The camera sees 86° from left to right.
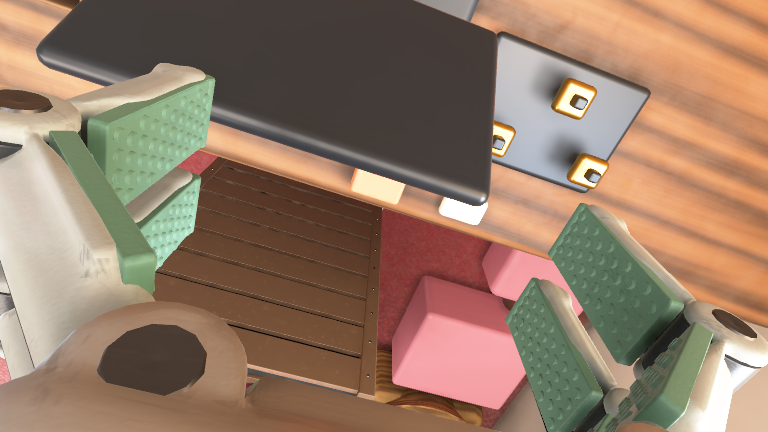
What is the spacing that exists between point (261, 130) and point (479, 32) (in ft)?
0.493

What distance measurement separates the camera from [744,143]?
1.551 ft

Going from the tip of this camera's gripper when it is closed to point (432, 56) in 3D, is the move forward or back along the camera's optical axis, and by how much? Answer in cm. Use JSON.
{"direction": "forward", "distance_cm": 9.7}

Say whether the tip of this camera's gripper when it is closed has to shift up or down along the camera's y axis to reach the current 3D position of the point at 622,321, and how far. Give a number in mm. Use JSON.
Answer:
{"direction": "down", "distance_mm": 24}

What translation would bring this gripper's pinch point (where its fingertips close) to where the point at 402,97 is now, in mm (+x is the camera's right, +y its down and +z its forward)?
(10, -59, 75)

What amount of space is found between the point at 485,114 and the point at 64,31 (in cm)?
18.9

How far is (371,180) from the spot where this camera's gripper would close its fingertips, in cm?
34.8

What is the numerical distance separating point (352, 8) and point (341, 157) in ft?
0.321

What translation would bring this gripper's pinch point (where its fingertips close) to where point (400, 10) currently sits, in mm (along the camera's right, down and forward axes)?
(10, -118, 108)

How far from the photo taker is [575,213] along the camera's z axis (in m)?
0.126

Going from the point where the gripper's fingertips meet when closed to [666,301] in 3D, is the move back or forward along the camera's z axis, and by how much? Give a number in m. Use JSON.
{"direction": "back", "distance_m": 0.041}

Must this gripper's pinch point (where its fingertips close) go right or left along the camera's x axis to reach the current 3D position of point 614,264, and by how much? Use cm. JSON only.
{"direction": "right", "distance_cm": 5.9}

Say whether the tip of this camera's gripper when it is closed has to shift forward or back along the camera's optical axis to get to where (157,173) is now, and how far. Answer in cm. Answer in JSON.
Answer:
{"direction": "back", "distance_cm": 3.4}

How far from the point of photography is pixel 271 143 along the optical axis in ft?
1.581

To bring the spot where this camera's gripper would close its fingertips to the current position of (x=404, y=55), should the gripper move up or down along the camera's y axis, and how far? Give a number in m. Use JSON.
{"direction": "up", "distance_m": 0.085}

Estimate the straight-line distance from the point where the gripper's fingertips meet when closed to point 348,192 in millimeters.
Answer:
387

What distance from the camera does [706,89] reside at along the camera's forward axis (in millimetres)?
445

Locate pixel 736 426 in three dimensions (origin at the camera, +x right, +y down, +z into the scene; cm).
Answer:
(87.0, 51.9, 102.5)

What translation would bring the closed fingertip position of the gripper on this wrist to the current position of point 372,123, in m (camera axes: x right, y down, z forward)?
(-0.005, -0.043, 0.062)

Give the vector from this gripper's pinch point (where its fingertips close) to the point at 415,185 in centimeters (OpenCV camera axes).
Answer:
(1.5, -1.4, 6.0)
